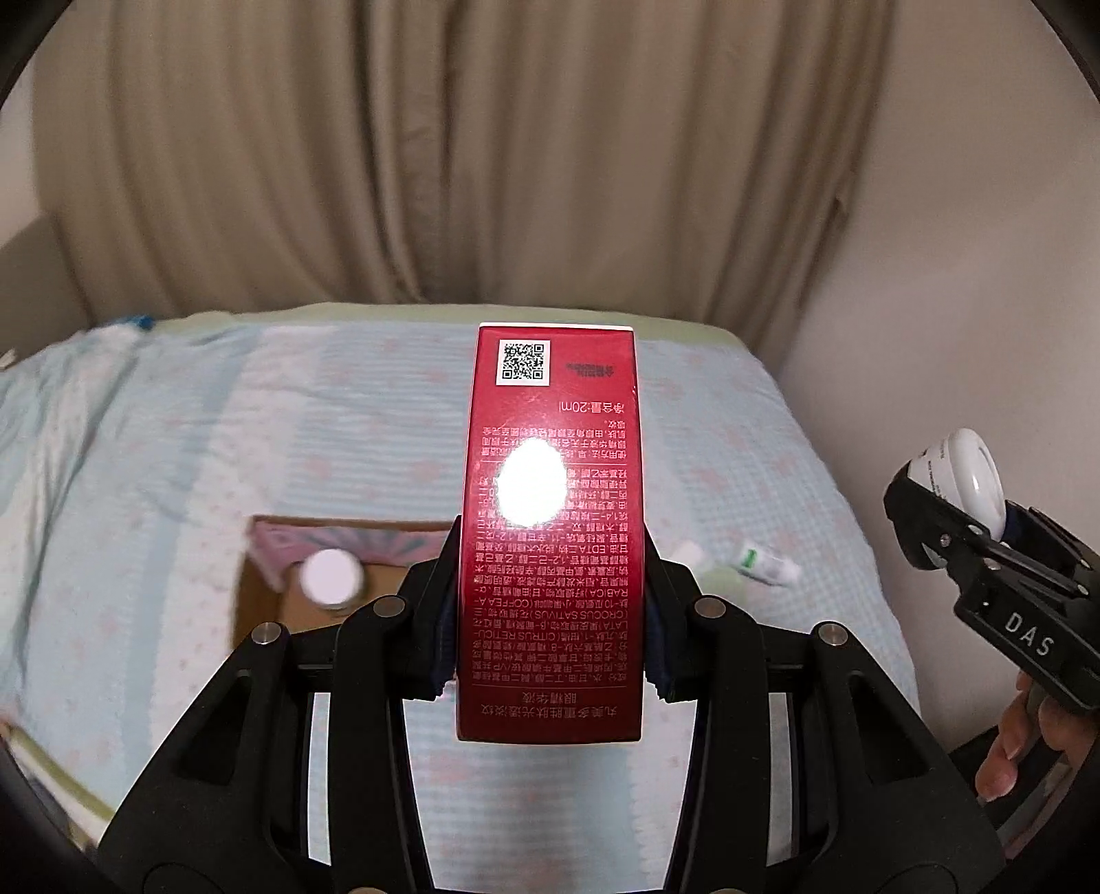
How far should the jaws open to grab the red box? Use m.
Approximately 0.042 metres.
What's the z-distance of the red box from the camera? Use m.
About 0.092 metres.
